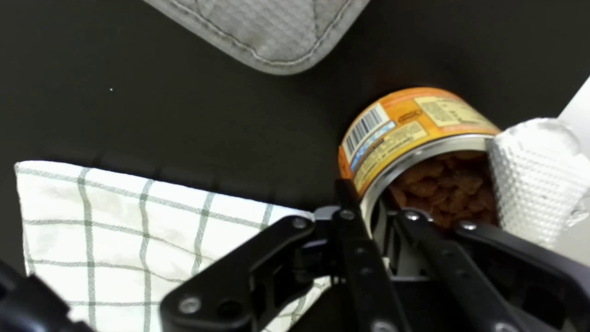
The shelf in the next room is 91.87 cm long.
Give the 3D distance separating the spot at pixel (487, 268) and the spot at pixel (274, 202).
Approximately 5.7 inches
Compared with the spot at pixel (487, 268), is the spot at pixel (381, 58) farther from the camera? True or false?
True
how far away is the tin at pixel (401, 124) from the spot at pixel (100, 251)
Approximately 8.7 inches
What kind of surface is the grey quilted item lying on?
The grey quilted item is lying on a black surface.
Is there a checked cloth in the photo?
Yes, there is a white checked cloth in the photo.
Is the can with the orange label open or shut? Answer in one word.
Open
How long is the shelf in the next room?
The shelf in the next room is 91.87 cm long.
